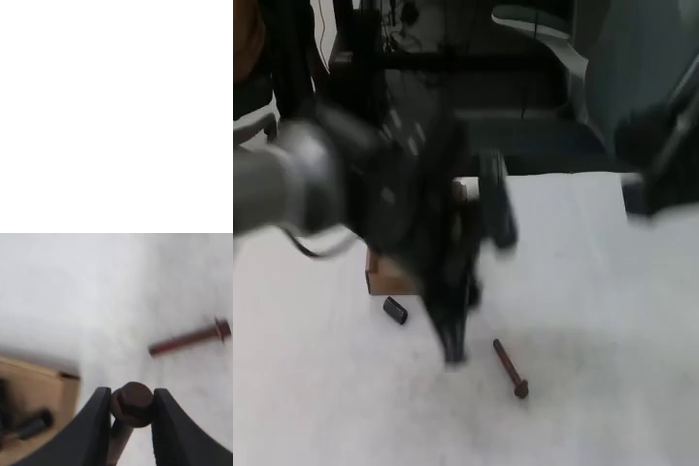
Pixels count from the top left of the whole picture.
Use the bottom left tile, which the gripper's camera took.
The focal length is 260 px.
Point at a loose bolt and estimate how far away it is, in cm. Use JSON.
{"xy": [192, 337], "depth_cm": 23.8}
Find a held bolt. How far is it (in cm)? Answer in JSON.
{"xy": [131, 404], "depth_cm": 10.8}
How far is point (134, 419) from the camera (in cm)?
10.9
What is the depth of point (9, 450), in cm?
29.1
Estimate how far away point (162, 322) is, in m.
0.257
